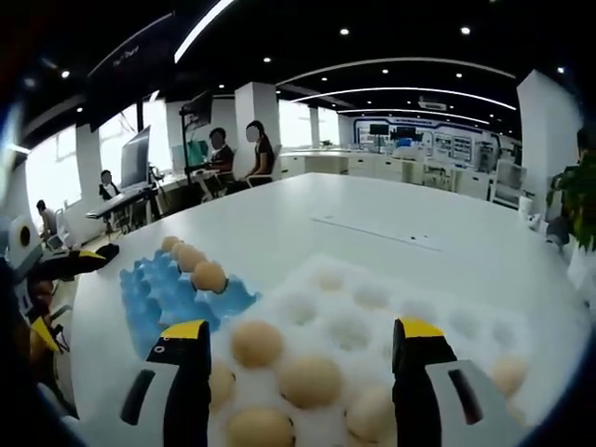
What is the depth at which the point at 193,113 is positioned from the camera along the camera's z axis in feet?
4.758

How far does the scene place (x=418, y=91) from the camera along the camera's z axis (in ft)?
13.220

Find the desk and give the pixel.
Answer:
[372,214]

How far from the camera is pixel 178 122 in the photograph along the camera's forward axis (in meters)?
3.552

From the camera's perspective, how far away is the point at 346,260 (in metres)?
0.308

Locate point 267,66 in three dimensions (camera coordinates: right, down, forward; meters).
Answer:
(-0.733, -3.600, 3.136)

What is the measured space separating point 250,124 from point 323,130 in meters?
4.836

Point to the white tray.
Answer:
(391, 326)

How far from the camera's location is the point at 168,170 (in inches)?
147.71

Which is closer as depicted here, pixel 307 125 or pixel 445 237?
pixel 445 237

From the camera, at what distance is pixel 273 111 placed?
4.286 m

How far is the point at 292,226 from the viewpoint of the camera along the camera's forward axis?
0.442m

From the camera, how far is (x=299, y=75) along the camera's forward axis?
366.8 cm

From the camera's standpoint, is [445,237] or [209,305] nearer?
[209,305]

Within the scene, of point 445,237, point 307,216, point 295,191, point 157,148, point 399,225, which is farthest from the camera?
point 157,148

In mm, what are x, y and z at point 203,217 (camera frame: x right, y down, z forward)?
(-300, -42, 551)

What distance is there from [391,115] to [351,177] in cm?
698.2

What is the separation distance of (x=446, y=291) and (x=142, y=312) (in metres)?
0.393

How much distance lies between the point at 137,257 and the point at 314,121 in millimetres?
6891
